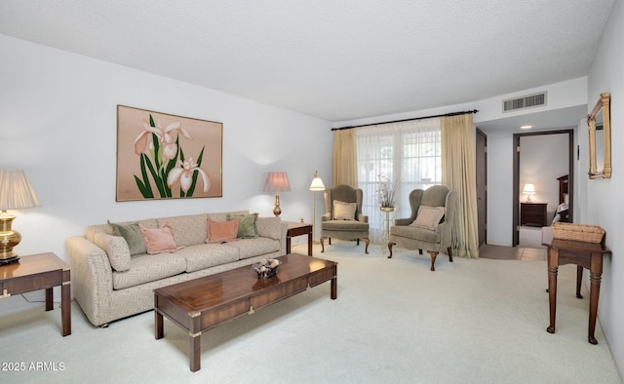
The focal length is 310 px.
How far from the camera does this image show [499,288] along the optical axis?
137 inches

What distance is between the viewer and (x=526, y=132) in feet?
19.1

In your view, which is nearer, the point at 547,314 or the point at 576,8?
the point at 576,8

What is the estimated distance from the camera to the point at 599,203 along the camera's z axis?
9.07 feet

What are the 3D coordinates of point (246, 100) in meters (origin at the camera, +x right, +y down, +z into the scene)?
(-1.02, -1.41, 4.73)

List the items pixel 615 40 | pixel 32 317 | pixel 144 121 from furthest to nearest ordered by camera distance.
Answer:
pixel 144 121
pixel 32 317
pixel 615 40

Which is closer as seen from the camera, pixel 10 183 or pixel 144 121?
pixel 10 183

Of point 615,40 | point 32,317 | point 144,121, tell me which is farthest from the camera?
point 144,121

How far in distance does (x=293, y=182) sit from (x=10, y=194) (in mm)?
3846

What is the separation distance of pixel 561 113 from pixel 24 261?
249 inches

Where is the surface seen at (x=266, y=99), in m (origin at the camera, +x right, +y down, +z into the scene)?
(-0.71, -1.44, 4.79)

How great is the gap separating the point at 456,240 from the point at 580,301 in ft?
6.60

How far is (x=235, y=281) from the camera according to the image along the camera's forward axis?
2568mm

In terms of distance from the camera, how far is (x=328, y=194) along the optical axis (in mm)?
5785

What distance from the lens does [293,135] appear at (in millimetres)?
5617

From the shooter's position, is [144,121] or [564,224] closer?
[564,224]

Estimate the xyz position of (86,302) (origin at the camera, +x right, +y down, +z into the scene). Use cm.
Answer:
(-191, 94, 259)

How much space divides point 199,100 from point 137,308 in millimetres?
2666

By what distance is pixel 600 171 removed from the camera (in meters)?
2.57

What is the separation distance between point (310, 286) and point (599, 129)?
2.86 m

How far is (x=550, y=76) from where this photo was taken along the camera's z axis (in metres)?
3.74

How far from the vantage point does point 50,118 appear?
294cm

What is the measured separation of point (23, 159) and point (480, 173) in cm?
647
